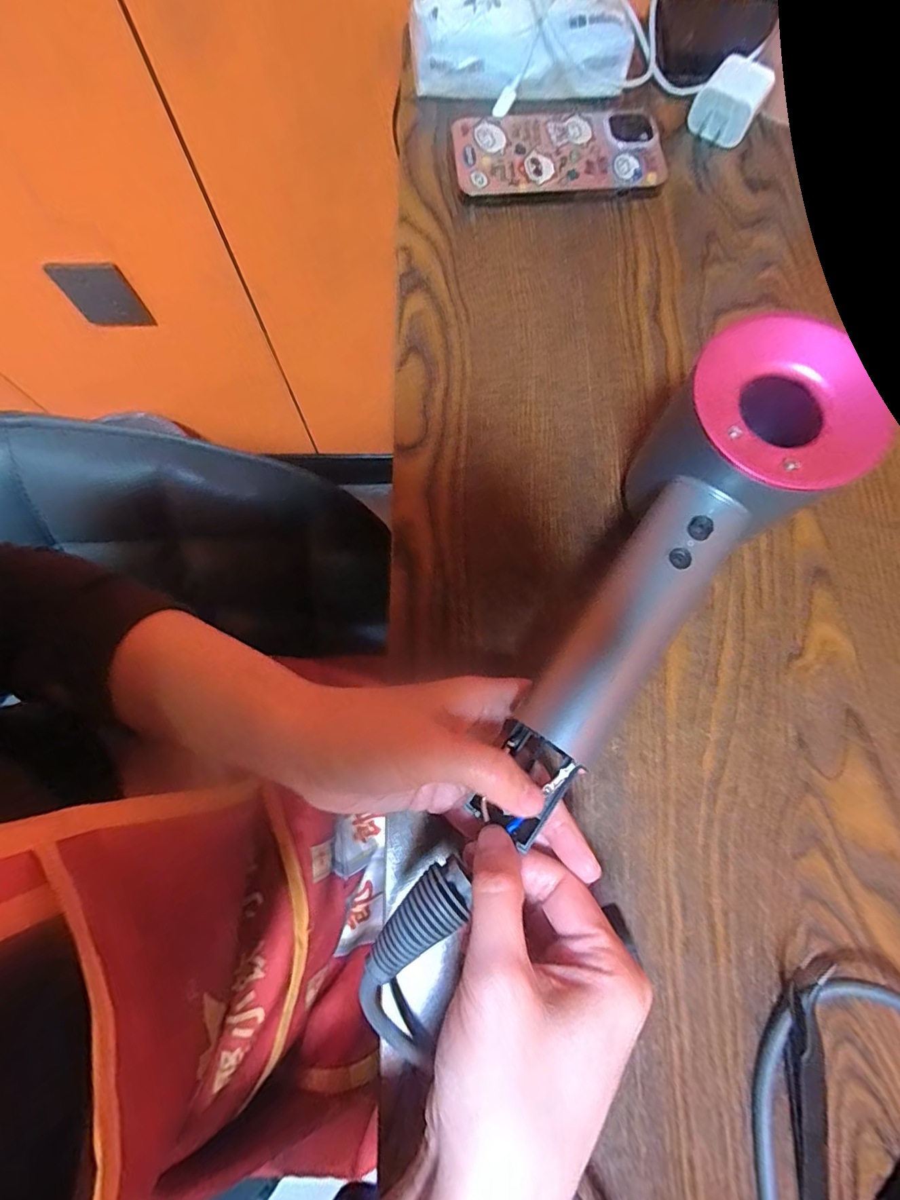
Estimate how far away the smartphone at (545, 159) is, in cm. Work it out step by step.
Edge pixels: (453, 159), (662, 148)
True size parallel to the image plane ≈ 14.6 cm
Size in pixels = sqrt((662 - 453)^2 + (159 - 148)^2) = 209 px
Focal length ≈ 490 px
Depth = focal length * true size / size in pixels = 490 * 14.6 / 209 = 34.2 cm
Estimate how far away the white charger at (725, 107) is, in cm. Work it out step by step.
Edge pixels: (751, 57), (701, 140)
True size parallel to the image plane ≈ 6.9 cm
Size in pixels = sqrt((751 - 701)^2 + (140 - 57)^2) = 97 px
Depth = focal length * true size / size in pixels = 490 * 6.9 / 97 = 34.9 cm
